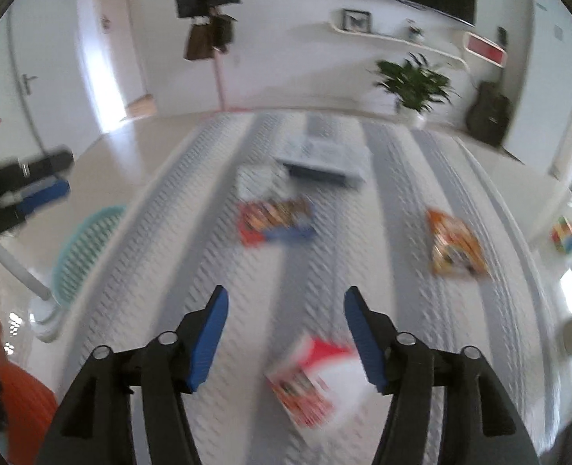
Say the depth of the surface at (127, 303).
The surface at (127, 303) appears at a camera distance of 233 mm.
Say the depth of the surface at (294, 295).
The surface at (294, 295) appears at a camera distance of 241 mm.
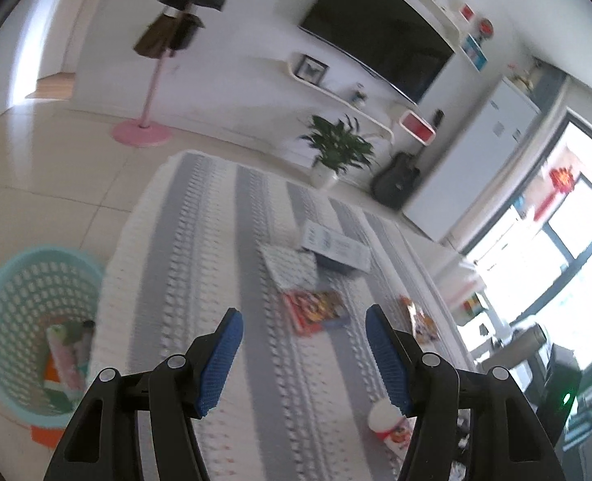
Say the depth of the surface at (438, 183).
The surface at (438, 183) appears at a camera distance of 1882 mm.
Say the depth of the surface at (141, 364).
The surface at (141, 364) appears at a camera distance of 178 mm.
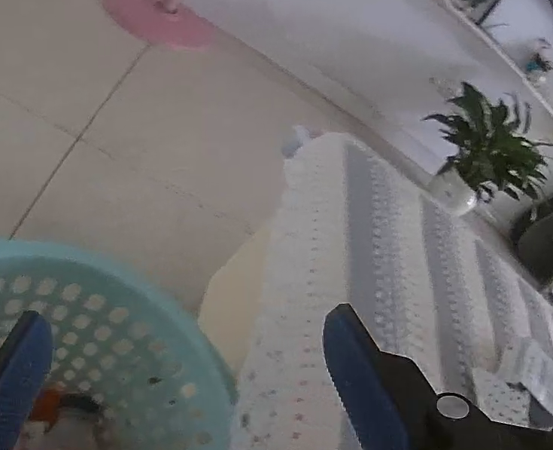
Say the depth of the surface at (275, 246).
The surface at (275, 246) appears at a camera distance of 406 mm.
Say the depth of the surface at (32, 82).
The surface at (32, 82) appears at a camera distance of 850 mm.
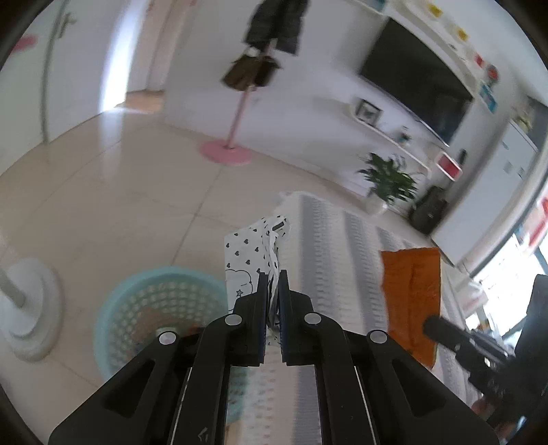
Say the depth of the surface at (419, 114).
The surface at (419, 114) appears at a camera distance of 1215 mm.
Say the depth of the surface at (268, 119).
The surface at (268, 119) appears at a camera distance of 1462 mm.
